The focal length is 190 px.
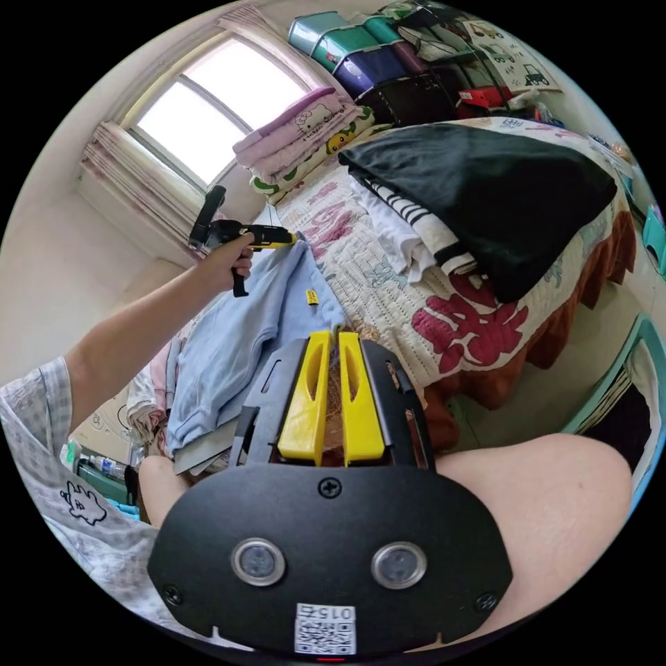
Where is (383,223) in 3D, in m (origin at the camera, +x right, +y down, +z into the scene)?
(0.086, -0.184, 0.276)

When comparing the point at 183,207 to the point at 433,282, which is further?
the point at 183,207

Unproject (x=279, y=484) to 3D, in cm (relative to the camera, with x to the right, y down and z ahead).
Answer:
(-1.4, 4.1, 4.5)

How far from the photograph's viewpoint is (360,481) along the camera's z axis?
0.150 ft

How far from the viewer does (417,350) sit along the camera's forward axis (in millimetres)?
223

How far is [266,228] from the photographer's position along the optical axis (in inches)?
13.88

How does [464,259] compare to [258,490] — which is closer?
[258,490]

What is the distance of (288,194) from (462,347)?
5.174ft

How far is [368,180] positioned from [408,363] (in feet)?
1.243

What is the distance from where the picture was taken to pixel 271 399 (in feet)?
0.251

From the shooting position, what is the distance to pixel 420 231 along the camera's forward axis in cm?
20.3

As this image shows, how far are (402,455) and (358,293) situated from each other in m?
0.261

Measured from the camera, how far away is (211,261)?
285 mm

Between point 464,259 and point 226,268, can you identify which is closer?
point 464,259

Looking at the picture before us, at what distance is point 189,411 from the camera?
15.82 inches

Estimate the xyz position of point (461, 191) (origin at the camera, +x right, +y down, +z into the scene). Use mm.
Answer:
(153, -171, 157)

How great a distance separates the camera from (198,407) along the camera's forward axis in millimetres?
370

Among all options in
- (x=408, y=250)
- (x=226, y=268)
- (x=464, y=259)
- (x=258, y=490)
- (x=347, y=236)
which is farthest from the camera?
(x=347, y=236)

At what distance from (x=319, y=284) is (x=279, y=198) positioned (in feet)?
4.828

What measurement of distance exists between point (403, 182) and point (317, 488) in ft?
1.147

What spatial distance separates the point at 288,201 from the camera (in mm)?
1050

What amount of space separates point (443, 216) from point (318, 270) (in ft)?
0.808

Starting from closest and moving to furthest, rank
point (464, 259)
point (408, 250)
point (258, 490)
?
point (258, 490) < point (464, 259) < point (408, 250)
